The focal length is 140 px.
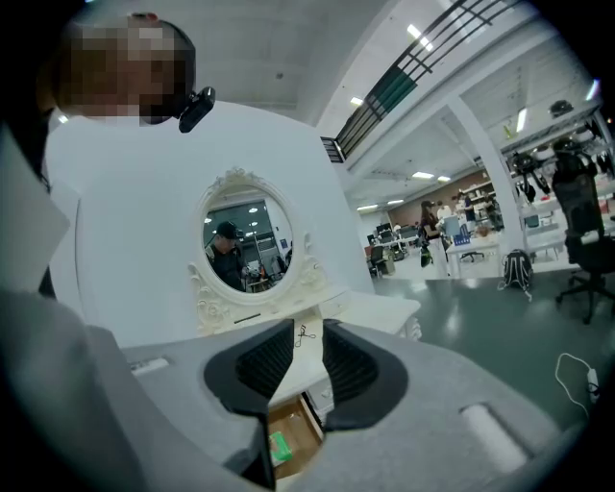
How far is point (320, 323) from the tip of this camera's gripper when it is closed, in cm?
55.9

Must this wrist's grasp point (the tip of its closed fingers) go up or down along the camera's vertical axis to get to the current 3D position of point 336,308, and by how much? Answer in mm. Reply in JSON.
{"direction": "down", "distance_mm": 236}

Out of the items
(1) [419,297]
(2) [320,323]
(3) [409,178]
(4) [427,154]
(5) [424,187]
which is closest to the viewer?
(2) [320,323]

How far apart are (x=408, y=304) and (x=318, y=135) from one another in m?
1.306

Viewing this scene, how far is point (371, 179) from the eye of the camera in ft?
10.718

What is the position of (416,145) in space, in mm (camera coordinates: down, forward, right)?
(-1978, 2140, 2120)

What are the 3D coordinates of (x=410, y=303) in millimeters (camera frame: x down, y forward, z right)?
(230, 487, 404)

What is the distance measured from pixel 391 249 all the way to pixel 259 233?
18.555ft

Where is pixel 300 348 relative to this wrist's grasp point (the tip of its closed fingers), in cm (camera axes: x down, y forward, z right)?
(30.3, 33.3, -2.4)

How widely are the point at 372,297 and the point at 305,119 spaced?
5258 mm

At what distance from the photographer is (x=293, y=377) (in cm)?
31.1

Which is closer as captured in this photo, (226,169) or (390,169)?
(226,169)

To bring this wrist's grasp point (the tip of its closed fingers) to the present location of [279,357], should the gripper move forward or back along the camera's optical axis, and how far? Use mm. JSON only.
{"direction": "back", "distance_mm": 19}

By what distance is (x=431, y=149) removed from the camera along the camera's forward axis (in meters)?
2.343

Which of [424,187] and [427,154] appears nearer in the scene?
[427,154]

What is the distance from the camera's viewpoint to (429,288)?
2.037 meters

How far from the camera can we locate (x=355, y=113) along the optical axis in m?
2.459

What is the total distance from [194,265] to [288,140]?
0.955m

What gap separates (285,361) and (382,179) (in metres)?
4.307

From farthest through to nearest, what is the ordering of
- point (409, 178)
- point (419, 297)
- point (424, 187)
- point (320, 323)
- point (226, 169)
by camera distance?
point (424, 187) → point (409, 178) → point (419, 297) → point (226, 169) → point (320, 323)

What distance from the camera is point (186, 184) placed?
1.945ft

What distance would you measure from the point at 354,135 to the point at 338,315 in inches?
142.70

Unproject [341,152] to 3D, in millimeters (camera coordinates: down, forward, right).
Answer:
(-2308, 3189, 797)

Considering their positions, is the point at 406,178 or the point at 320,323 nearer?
the point at 320,323

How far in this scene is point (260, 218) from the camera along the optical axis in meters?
0.762

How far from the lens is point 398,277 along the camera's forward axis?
10.522ft

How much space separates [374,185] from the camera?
12.770ft
